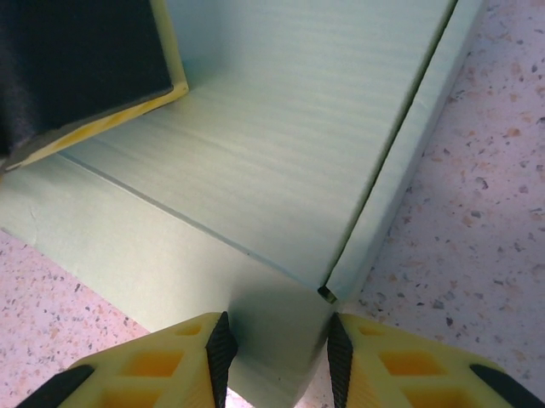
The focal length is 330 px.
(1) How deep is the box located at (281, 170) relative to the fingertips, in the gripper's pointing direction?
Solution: 1.9 centimeters
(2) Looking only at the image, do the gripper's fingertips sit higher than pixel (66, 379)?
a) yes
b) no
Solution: a
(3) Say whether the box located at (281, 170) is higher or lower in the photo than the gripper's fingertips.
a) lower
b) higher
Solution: b
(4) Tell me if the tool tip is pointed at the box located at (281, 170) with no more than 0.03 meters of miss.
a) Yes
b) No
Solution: b
